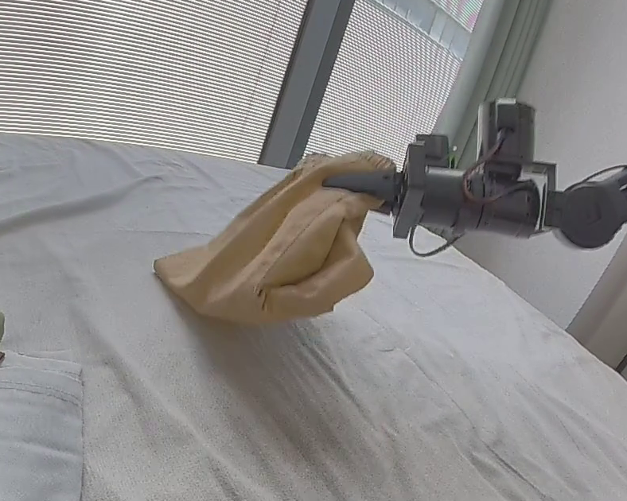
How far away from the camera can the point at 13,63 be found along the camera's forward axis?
92.4cm

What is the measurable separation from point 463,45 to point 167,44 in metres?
1.368

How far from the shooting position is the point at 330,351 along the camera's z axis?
0.496 m

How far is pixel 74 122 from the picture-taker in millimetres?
1106

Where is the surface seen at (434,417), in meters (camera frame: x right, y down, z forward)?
(0.148, 0.185, 0.466)

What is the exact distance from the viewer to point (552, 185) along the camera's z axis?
39.9 centimetres

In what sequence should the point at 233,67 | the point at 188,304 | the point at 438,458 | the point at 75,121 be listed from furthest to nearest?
1. the point at 233,67
2. the point at 75,121
3. the point at 188,304
4. the point at 438,458

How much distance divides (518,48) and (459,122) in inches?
20.25

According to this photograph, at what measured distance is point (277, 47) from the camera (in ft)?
4.919

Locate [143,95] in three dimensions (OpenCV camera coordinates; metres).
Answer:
(-0.504, -0.515, 1.231)

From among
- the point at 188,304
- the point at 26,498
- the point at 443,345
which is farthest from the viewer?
the point at 443,345

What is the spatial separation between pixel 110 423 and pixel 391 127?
1816 millimetres

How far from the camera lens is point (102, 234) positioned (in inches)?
20.92

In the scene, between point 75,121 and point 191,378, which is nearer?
point 191,378

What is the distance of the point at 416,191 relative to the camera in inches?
16.42

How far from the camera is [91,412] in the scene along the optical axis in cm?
26.4

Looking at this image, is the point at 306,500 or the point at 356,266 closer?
the point at 306,500

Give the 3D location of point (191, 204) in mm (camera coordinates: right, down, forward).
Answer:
(-230, -94, 785)

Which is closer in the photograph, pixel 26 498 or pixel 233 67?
pixel 26 498

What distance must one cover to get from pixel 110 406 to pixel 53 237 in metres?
0.302

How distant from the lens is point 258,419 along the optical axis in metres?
0.341

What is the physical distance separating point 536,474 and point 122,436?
0.475 meters

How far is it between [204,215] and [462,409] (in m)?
0.534
